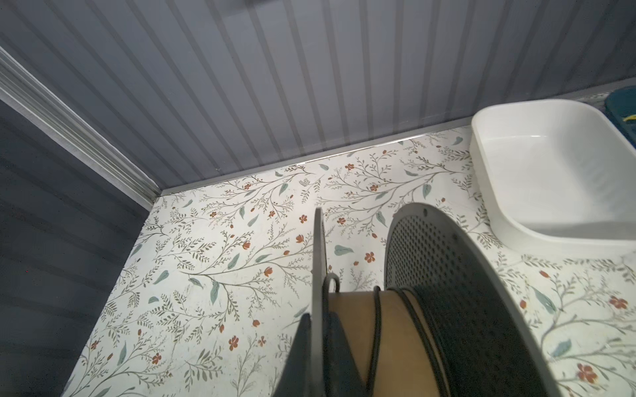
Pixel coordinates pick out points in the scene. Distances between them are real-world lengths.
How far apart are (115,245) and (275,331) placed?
1.494ft

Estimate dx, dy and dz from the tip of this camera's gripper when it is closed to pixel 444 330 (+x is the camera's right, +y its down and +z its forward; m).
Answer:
(0.062, 0.009, 0.014)

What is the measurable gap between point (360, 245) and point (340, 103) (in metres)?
0.28

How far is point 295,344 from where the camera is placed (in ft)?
0.25

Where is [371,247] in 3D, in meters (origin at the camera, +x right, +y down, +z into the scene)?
(0.085, 0.073, 0.361)

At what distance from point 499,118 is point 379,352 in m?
0.45

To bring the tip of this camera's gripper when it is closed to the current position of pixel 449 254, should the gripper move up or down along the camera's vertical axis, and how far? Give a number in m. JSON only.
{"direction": "up", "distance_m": 0.027}

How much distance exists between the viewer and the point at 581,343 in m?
0.24

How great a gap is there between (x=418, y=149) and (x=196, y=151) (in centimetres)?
50.5

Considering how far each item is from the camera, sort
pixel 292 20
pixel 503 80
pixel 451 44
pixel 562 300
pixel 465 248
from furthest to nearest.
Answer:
pixel 503 80 → pixel 451 44 → pixel 292 20 → pixel 562 300 → pixel 465 248

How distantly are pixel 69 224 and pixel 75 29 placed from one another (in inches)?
12.88

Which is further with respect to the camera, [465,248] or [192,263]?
[192,263]

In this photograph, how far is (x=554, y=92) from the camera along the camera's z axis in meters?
0.47

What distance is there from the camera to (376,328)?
0.381 feet

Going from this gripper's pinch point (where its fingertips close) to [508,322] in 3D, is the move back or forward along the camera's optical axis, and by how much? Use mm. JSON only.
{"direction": "back", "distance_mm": 23}

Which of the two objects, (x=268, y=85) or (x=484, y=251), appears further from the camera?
(x=268, y=85)

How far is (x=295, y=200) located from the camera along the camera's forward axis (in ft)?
1.49

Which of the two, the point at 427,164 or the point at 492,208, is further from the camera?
the point at 427,164

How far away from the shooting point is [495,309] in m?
0.08

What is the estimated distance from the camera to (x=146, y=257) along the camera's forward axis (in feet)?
1.52

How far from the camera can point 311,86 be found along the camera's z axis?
43.7 centimetres

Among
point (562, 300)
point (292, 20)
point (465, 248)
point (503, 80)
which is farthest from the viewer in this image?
point (503, 80)

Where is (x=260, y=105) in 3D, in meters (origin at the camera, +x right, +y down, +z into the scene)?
(-0.119, -0.180, 0.460)

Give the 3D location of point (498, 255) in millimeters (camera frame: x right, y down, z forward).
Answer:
(249, 74, 309)

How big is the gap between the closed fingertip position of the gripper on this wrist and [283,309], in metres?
0.27

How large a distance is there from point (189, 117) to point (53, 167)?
264mm

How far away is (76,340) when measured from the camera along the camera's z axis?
416mm
